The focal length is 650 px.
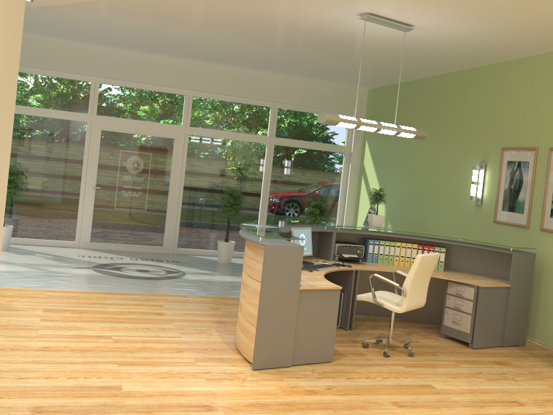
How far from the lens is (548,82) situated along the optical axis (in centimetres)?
775

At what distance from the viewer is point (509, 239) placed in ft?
27.0

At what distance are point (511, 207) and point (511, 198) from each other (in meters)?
0.11

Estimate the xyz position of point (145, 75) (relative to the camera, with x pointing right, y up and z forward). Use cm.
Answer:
(-230, 233, 1140)

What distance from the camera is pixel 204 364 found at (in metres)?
5.59

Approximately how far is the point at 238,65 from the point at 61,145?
11.0ft

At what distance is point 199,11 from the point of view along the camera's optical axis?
7.68 m

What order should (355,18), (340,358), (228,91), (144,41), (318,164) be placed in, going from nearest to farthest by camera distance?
(340,358)
(355,18)
(144,41)
(228,91)
(318,164)

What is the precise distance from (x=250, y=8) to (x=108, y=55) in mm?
4742

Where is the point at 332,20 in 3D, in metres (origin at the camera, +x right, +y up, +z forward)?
(0.65, 2.16, 7.37)

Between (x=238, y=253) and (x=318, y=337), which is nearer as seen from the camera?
(x=318, y=337)

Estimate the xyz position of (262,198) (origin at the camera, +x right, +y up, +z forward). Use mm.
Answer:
(-263, 176, 12340)

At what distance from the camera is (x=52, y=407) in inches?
171

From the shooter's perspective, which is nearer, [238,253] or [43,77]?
[43,77]

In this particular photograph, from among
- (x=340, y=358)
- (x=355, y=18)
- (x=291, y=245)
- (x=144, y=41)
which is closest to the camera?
(x=291, y=245)

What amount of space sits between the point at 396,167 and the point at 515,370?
214 inches

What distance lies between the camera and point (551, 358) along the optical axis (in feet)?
23.1

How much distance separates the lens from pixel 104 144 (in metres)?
11.4

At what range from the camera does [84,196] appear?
11.4 metres

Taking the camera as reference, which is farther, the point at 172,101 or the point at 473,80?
the point at 172,101

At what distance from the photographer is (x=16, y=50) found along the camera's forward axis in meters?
2.61

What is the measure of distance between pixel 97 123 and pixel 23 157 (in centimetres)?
136

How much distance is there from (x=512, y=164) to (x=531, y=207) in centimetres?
70
